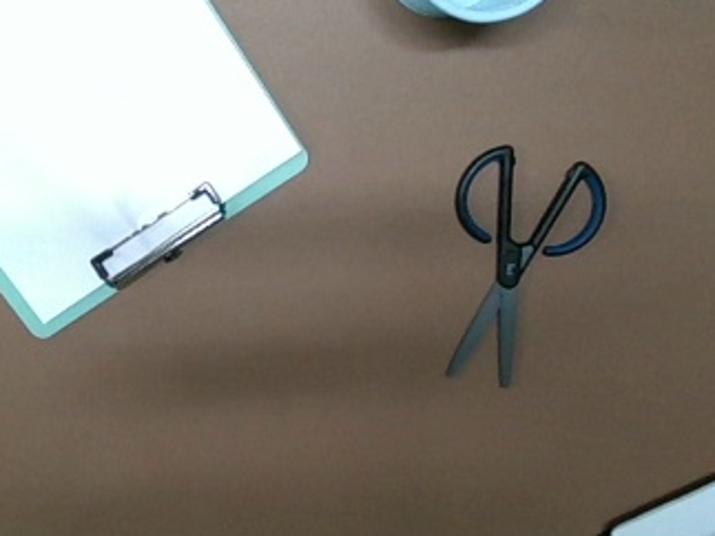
how far away is the spot at <505, 116> from the camera in this shot
Round it. Write numbers in words. Fifty-seven centimetres.
depth from camera for the spot at <187, 410>
Round it. Write numbers in words. Fifty-nine centimetres.
Depth estimate for the spot at <100, 269>, please. Round it. Write numbers in words. Fifty-five centimetres.
What distance separates the spot at <572, 111> from the camera? Round it. Write numbers in words. Fifty-seven centimetres.
Can you tell how far the spot at <220, 65> is from the camera? Round it. Write numbers in words. Fifty-four centimetres.
